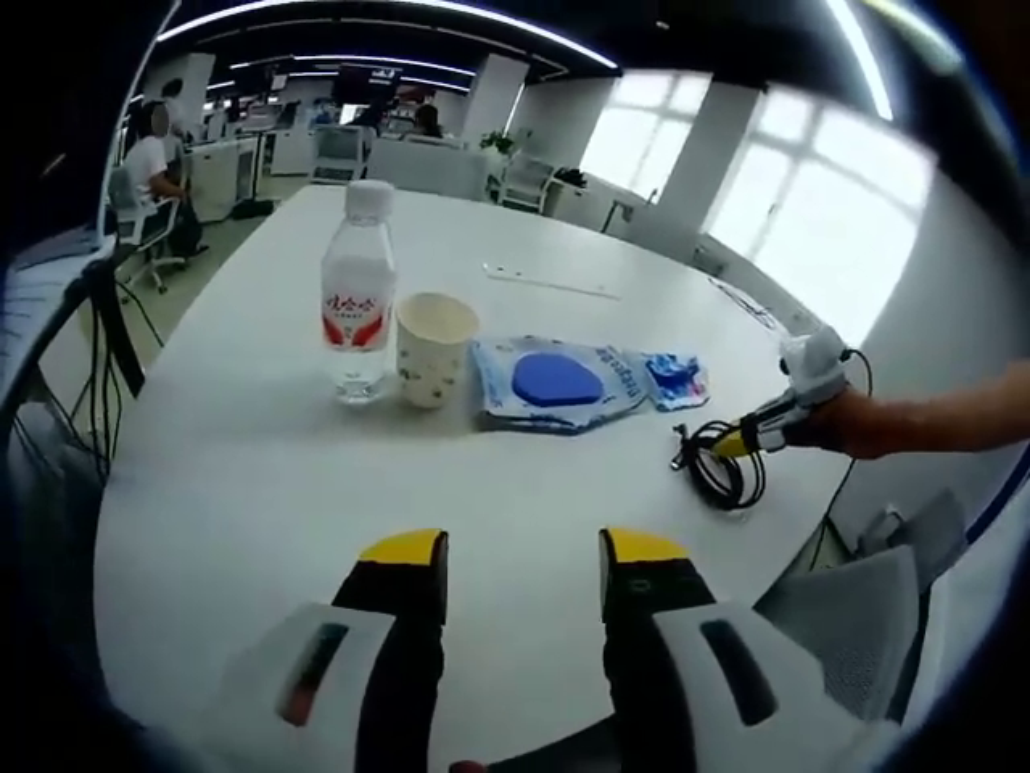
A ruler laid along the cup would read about 9.6 cm.
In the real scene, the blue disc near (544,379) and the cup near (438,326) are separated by 13.1 cm, point to point.
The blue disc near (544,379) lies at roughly 35.2 cm from the camera.
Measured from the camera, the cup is 26.6 cm away.
